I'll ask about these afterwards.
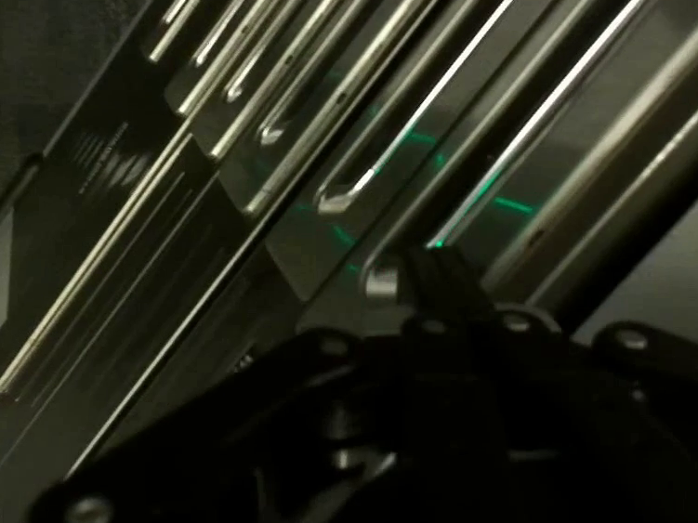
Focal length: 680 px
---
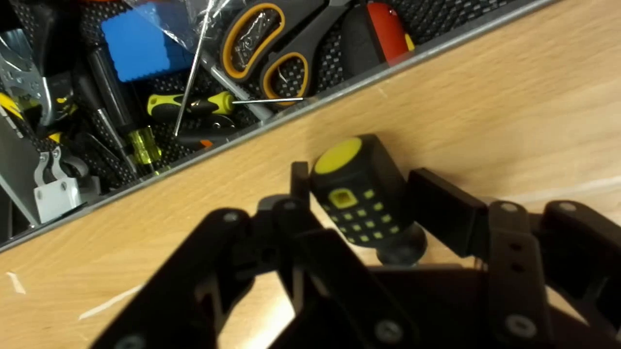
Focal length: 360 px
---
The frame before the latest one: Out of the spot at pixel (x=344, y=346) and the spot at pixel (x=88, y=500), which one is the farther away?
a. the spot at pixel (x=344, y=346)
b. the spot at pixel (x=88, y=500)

a

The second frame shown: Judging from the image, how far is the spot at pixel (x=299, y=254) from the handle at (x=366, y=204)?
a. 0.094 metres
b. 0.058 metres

b

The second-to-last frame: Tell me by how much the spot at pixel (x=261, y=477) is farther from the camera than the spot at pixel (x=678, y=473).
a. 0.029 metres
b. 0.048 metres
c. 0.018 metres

a

